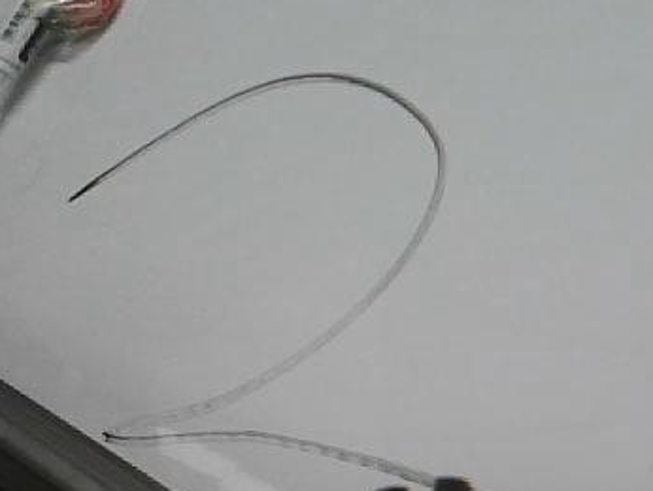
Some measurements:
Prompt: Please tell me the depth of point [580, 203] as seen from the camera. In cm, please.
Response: 30.7cm

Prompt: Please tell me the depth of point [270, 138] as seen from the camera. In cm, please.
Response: 37.6cm

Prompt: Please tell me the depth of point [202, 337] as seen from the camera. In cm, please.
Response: 34.8cm

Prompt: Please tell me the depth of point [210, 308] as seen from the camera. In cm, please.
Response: 35.2cm

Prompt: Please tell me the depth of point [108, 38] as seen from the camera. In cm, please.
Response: 43.9cm

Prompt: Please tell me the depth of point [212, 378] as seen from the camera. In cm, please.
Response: 33.9cm

